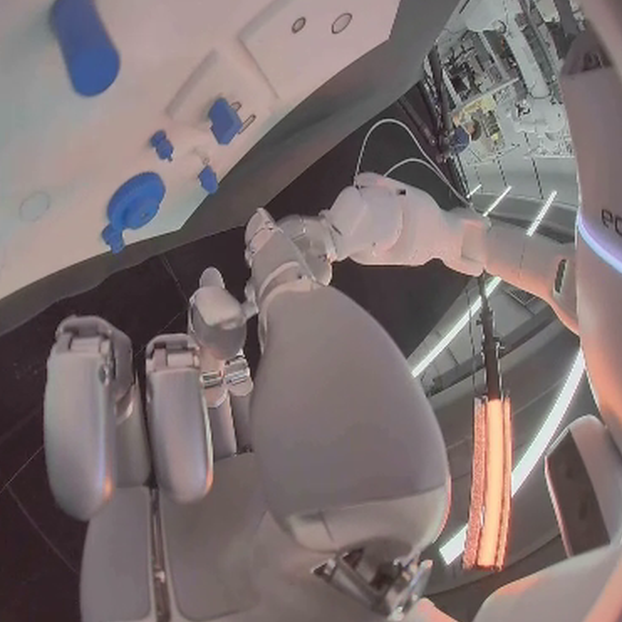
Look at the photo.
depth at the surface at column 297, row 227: 28.0 centimetres
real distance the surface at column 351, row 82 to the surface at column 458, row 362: 365.6 centimetres
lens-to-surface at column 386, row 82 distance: 36.4 centimetres
